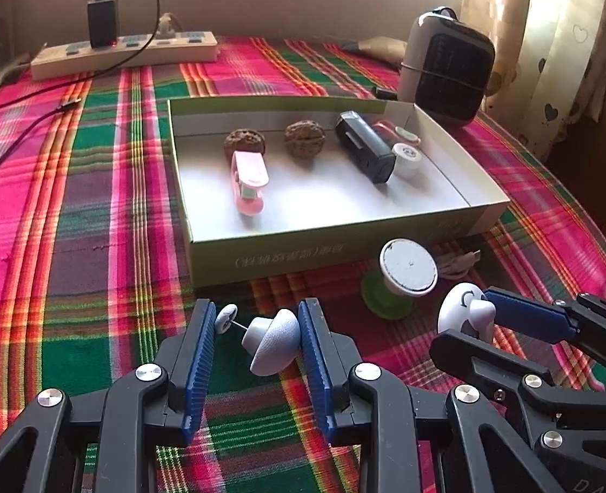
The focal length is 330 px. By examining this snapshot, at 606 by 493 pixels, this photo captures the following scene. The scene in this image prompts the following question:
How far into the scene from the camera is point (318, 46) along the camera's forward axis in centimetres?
51.9

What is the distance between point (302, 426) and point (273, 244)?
0.279 feet

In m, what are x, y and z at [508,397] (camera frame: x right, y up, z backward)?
(0.077, -0.055, -0.095)

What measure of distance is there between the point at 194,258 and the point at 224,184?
8.9 cm

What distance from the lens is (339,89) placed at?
384 mm

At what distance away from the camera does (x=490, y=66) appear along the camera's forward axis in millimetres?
321

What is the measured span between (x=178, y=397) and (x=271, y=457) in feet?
0.25

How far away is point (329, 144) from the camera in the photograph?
28.1 cm

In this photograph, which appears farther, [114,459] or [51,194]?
[51,194]

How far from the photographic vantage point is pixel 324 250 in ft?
0.58

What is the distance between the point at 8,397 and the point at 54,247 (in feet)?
0.31

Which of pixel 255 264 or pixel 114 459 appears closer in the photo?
pixel 114 459

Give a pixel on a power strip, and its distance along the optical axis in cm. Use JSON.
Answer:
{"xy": [126, 49], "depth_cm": 31.6}

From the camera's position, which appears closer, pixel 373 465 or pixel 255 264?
pixel 373 465

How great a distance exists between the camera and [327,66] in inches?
17.58

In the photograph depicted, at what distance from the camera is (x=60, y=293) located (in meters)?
0.14

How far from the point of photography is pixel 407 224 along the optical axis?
0.19 m

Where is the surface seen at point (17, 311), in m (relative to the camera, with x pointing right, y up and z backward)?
(-0.147, -0.038, -0.125)
